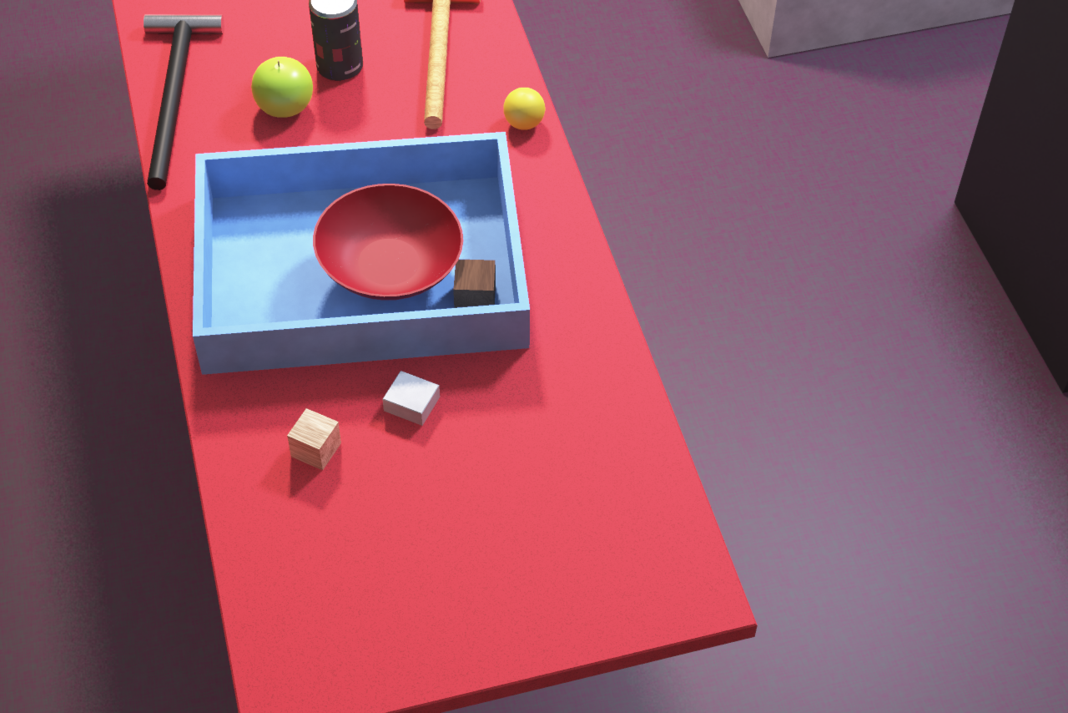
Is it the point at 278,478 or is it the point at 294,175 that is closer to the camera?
the point at 278,478

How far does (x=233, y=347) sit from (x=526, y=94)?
550 millimetres

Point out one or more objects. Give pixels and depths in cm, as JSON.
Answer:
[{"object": "hammer", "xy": [173, 82], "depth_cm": 233.7}, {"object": "can", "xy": [336, 38], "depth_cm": 231.0}]

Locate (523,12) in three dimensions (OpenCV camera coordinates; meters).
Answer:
(-0.022, -0.725, 3.580)

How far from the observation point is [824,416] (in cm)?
294.8

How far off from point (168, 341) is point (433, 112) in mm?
945

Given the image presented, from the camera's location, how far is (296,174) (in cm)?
221.9

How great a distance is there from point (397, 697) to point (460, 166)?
2.470 feet

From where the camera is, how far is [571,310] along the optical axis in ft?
6.985

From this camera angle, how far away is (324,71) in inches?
93.12

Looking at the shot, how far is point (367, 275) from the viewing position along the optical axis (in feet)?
6.975

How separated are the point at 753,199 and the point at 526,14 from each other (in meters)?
0.683

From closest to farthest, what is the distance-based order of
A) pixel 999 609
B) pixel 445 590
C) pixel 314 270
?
1. pixel 445 590
2. pixel 314 270
3. pixel 999 609

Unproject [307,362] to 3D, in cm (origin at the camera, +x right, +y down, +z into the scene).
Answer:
(-27.6, 0.8, 206.7)

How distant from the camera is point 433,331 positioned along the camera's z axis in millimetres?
2045

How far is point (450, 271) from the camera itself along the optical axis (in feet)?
6.833

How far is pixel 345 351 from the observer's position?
2.057 meters

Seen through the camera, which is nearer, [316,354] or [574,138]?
[316,354]
